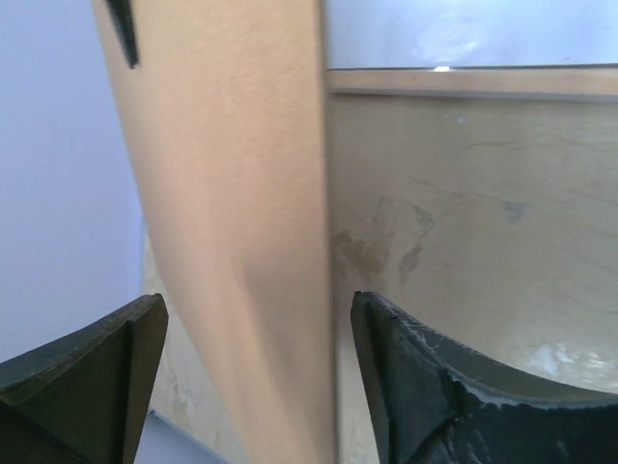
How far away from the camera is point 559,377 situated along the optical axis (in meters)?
0.302

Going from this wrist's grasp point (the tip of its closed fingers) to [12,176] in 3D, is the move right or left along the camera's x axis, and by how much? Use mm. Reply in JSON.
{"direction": "left", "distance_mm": 369}

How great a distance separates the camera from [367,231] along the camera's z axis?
39.7 centimetres

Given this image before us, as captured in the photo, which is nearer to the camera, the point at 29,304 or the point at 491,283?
the point at 491,283

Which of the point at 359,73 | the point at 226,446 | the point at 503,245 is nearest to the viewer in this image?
the point at 503,245

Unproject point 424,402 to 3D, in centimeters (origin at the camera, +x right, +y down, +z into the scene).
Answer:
(2.5, 3.7, 9.1)

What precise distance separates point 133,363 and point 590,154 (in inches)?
12.30

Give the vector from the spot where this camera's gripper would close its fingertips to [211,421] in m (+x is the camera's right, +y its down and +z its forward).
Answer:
(-0.111, 0.224, 0.389)

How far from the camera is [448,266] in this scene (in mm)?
350

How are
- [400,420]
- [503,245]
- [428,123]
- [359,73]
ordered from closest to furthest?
1. [400,420]
2. [503,245]
3. [428,123]
4. [359,73]

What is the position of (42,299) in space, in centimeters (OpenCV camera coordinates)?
(-37.6, 9.5, 55.6)

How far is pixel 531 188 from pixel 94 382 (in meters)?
0.315

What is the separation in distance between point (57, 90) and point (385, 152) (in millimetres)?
462

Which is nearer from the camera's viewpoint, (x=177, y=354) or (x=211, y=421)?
(x=211, y=421)

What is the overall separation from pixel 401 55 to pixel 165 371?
522 millimetres

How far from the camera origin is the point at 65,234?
573 millimetres

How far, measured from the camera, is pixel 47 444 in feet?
0.237

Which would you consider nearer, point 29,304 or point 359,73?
point 359,73

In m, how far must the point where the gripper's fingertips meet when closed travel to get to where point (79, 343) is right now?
0.065

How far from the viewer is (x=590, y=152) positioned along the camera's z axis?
11.51 inches

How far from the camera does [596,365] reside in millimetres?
289

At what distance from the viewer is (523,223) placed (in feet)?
1.039

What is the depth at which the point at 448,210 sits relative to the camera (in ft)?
1.150

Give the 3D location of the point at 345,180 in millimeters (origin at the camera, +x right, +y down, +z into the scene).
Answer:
(35, -51, 413)

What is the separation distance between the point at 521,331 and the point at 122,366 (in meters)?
0.298

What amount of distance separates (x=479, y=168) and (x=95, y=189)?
0.527 m

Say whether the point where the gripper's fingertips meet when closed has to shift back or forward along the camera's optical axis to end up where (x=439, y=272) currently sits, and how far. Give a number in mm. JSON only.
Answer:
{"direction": "forward", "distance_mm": 208}
